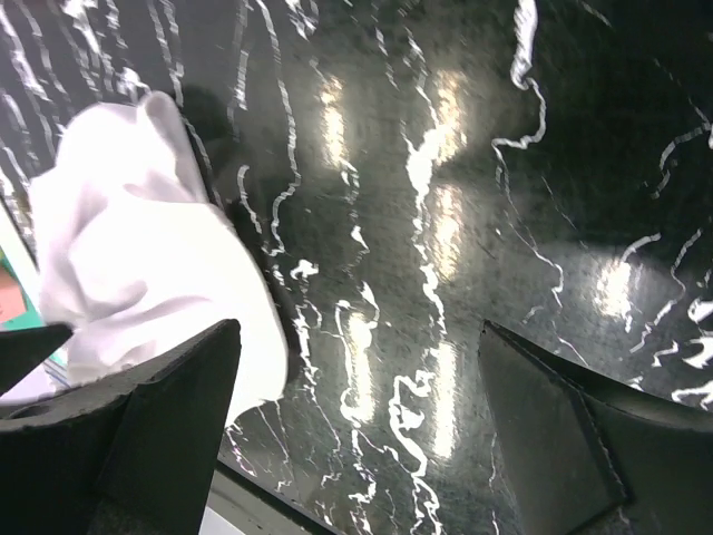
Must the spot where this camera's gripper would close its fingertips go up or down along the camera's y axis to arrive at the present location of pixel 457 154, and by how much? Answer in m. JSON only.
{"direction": "up", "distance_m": 0.064}

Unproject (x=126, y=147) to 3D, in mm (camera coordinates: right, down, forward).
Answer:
(-134, -71, 247)

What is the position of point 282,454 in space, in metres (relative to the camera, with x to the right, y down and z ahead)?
(-0.071, 0.163, 0.390)

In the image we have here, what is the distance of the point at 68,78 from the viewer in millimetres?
291

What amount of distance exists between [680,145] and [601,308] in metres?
0.063

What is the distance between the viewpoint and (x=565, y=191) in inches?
5.96

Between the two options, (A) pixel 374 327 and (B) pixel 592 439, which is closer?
(B) pixel 592 439

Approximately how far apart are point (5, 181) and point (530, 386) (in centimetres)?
55.1

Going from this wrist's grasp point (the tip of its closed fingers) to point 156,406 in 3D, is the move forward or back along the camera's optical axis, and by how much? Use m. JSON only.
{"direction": "back", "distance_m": 0.060}

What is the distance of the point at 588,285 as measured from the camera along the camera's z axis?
0.534 ft

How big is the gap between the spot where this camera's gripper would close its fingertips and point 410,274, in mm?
66

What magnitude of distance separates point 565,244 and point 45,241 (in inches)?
12.77

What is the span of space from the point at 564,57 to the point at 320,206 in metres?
0.124

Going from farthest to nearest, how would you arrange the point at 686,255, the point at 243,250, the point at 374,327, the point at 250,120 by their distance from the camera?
the point at 243,250 > the point at 374,327 > the point at 250,120 > the point at 686,255

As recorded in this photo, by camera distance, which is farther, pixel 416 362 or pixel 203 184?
pixel 203 184

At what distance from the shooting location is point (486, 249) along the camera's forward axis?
179mm

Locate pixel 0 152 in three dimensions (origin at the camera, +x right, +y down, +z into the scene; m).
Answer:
(-0.348, -0.116, 0.416)

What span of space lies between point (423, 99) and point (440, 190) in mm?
35

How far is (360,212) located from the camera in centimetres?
20.7

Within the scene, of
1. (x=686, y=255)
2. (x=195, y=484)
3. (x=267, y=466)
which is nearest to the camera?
(x=195, y=484)

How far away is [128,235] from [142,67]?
9.8 cm

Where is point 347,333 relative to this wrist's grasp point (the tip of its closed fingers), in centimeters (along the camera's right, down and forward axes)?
(-0.6, 1.7, 10.7)

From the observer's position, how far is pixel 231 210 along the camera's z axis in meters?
0.261

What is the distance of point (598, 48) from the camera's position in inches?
5.00

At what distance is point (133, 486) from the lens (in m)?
0.080

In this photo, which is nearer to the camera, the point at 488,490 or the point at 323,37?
the point at 323,37

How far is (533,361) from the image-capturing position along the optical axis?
10.3cm
